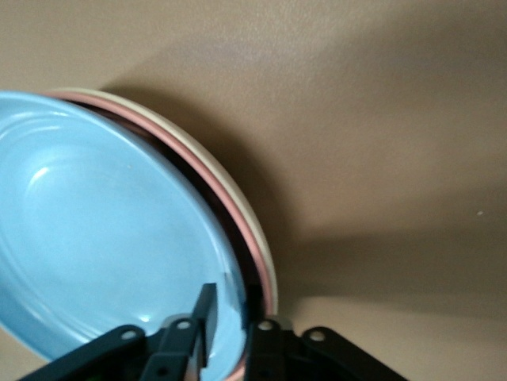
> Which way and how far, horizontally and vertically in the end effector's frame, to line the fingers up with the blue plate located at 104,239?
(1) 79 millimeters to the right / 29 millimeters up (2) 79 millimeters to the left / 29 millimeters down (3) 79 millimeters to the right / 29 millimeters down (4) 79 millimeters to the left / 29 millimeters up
4
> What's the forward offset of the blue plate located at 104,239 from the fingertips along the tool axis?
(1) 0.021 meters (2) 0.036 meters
1
